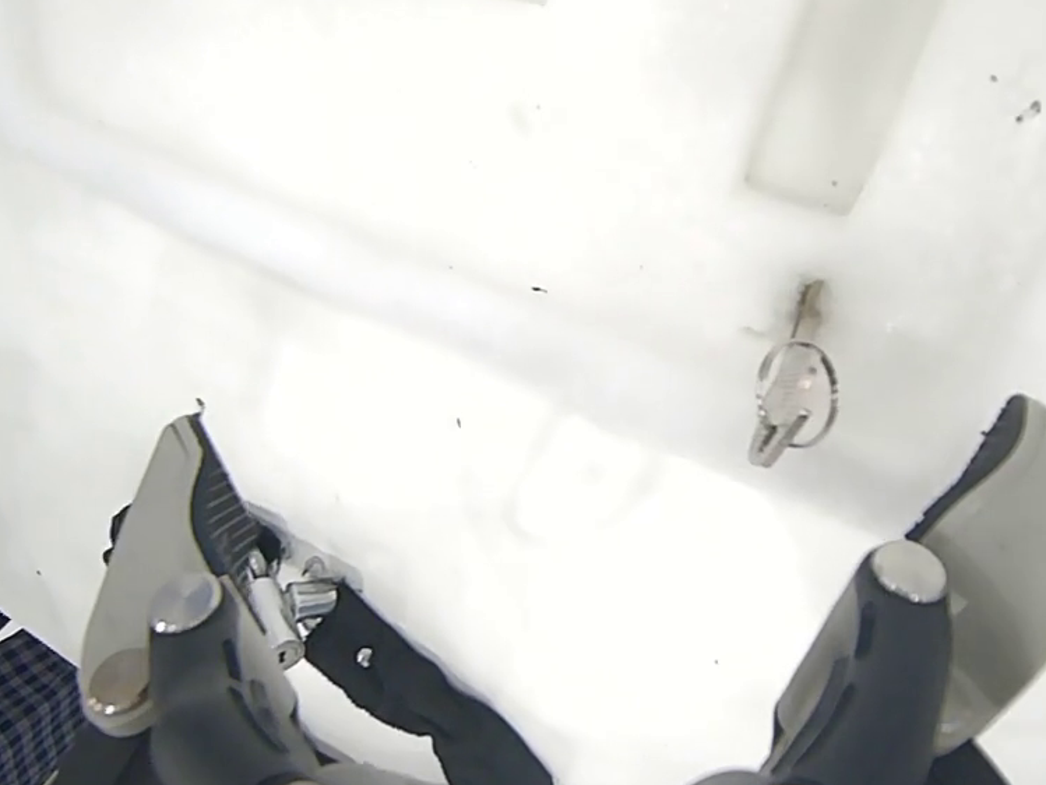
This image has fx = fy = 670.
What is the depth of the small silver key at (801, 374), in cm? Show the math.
Real span ≈ 1.6 cm
Endpoints: (759, 370), (836, 378)
Span in pixels = √((836 − 759)² + (378 − 370)²) = 77 px
Depth = focal length × real span / span in pixels = 670 × 1.6 / 77 = 13.9 cm
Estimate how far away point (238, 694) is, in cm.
7.7
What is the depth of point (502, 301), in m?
0.163
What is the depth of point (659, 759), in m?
0.263
